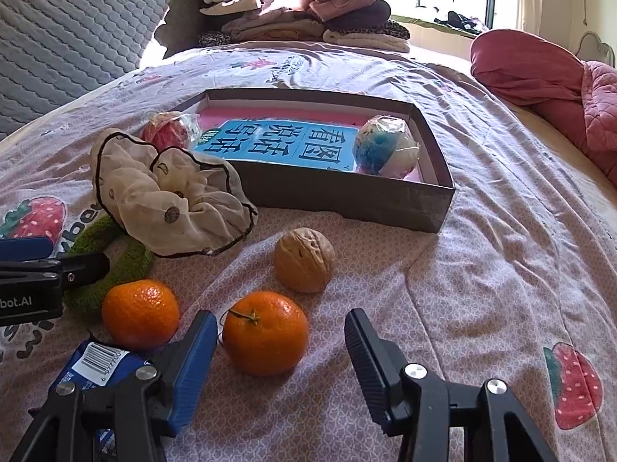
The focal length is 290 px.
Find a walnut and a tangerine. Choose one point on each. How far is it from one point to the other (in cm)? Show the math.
Walnut: pixel (305, 254), depth ≈ 14.2 cm
Tangerine: pixel (266, 329), depth ≈ 11.4 cm
Offset across the image ≈ 3.4 cm
Depth offset = 14.2 - 11.4 = 2.8 cm
Total distance = sqrt(offset across the image^2 + depth offset^2) = sqrt(3.4^2 + 2.8^2) = 4.4 cm
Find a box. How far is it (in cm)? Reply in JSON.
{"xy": [407, 203], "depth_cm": 18.1}
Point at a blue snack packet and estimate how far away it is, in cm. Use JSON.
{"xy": [96, 365], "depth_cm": 10.0}
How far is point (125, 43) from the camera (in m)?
0.752
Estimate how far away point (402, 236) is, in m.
0.183
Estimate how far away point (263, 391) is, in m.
0.117
